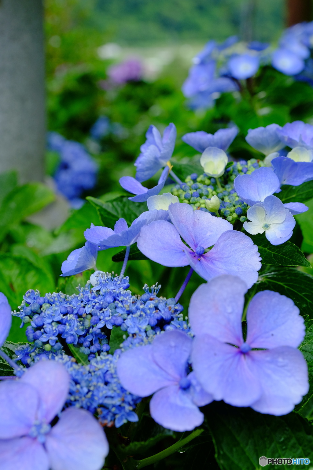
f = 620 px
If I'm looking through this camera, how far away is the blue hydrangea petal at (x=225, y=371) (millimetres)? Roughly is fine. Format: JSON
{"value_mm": 202}

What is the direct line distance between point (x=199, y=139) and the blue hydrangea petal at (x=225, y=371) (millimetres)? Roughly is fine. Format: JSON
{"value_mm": 133}

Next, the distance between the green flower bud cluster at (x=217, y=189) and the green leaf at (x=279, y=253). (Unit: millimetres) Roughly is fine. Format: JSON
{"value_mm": 46}

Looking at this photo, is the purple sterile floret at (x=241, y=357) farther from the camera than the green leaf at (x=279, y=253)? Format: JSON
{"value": false}

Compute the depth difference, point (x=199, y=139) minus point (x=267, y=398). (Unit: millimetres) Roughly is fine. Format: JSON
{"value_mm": 99}

